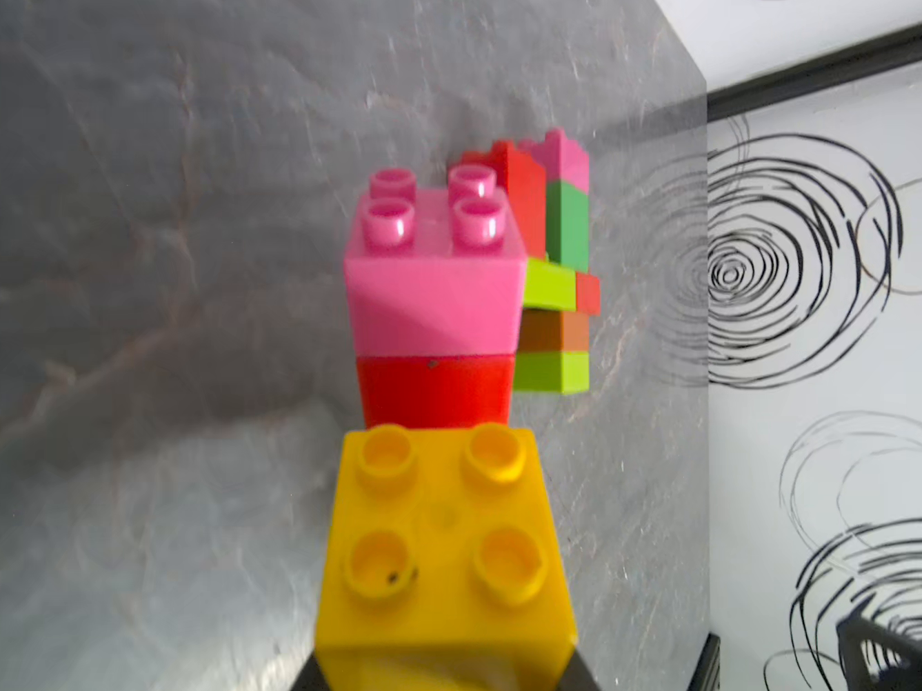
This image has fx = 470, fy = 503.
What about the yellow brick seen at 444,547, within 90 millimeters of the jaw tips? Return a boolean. True
